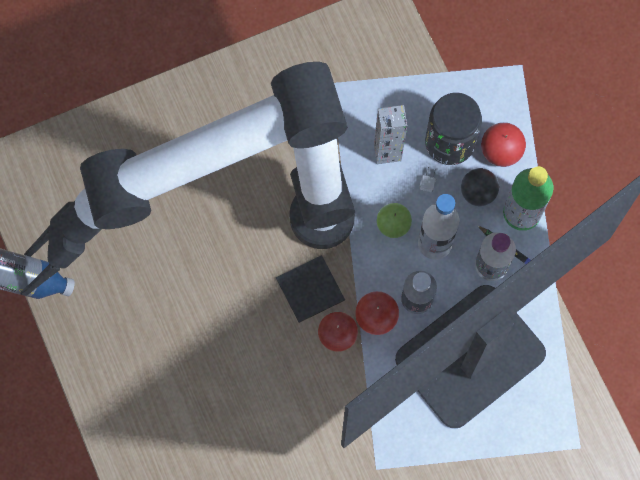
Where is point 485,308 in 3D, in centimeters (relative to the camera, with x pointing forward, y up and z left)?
(221.0, -9.8, -23.8)

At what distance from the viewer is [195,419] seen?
102.21 inches

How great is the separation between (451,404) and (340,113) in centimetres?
67.5

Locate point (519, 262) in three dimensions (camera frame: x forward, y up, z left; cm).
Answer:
(267.5, -3.9, -34.7)

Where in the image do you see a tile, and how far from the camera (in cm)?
(310, 288), 265.6 cm

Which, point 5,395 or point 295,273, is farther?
point 5,395

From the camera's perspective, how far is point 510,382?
8.547 ft

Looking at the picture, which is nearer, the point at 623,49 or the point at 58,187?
the point at 58,187

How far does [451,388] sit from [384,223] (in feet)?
0.996

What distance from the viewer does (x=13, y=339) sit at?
339.5 cm

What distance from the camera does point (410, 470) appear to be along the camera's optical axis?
257.3 cm

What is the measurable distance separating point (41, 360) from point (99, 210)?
1.210 meters

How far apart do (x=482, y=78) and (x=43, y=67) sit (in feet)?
4.067

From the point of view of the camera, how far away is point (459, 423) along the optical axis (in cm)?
258.5

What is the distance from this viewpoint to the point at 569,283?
3.435m

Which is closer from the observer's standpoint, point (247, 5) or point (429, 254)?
point (429, 254)

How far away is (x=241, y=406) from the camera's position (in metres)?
2.603

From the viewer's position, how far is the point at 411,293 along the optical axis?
256.4cm
